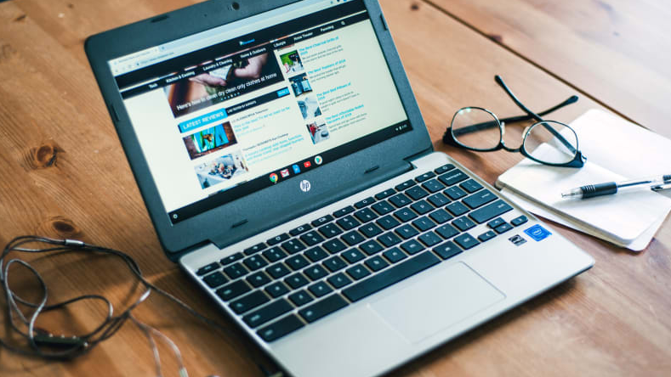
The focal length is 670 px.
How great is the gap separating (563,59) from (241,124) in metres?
0.66

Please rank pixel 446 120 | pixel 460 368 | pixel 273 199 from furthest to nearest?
pixel 446 120, pixel 273 199, pixel 460 368

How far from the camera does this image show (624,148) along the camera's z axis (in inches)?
39.8

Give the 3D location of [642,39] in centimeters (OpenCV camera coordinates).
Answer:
(57, -28, 125)

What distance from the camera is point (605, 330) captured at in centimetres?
76

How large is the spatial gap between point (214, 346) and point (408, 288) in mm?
225

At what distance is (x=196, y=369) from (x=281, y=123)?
0.32 meters

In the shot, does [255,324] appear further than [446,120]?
No

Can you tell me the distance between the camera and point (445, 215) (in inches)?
33.5

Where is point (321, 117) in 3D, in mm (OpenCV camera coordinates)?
(-18, -93, 876)

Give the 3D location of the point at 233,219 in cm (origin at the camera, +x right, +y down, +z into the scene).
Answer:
(-13, 4, 82)

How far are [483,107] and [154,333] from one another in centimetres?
63

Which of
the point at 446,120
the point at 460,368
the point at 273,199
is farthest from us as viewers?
the point at 446,120

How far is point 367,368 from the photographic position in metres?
0.68

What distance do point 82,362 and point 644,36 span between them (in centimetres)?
111

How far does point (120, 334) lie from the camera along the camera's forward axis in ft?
2.42

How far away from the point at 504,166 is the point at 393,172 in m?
0.18

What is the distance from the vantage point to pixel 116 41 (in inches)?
30.4

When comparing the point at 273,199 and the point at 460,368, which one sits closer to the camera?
the point at 460,368

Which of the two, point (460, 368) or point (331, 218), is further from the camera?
point (331, 218)

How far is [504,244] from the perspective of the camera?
818 millimetres

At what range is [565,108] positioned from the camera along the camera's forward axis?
109 cm

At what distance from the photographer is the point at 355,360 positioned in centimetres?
68
